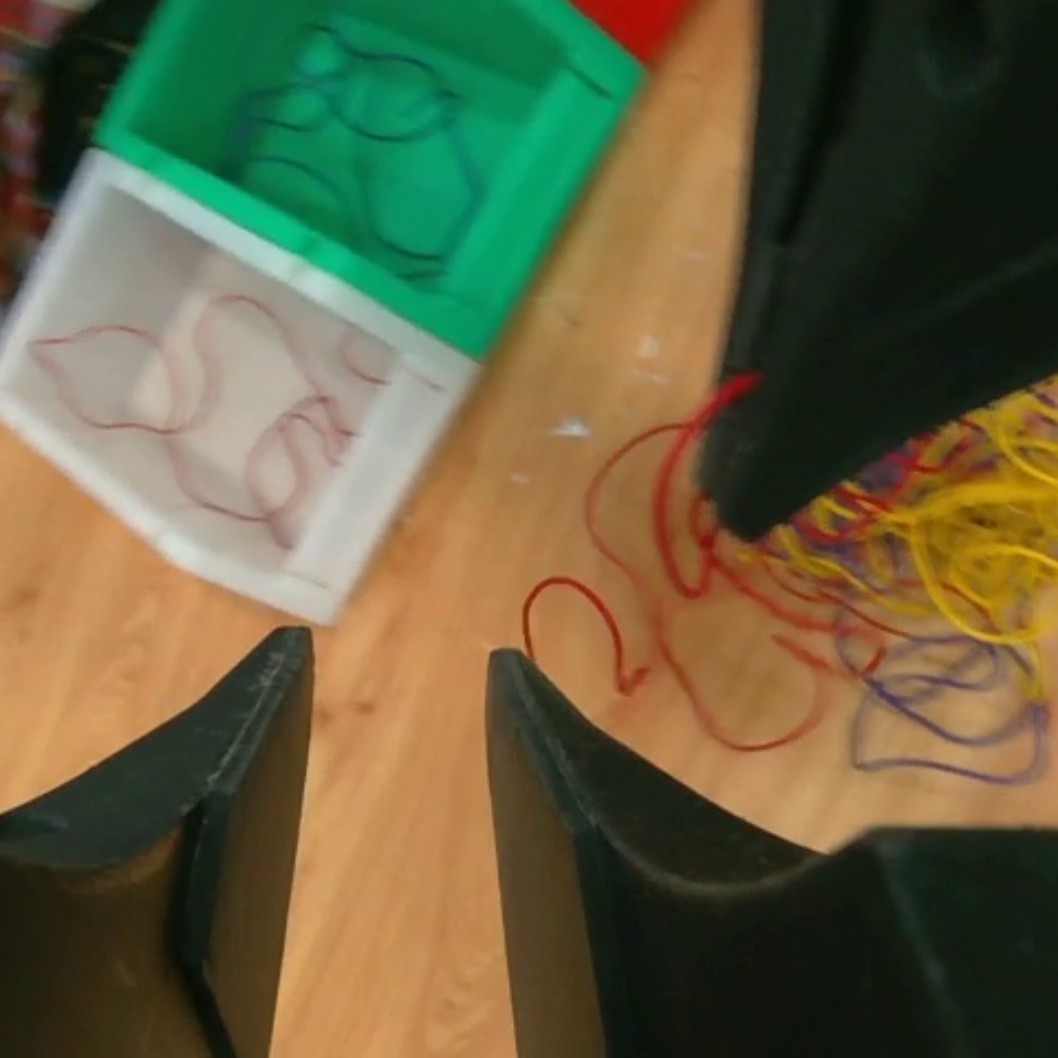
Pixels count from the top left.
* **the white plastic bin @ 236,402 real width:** 118 millimeters
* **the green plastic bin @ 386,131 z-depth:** 420 millimeters
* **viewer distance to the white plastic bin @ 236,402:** 445 millimeters
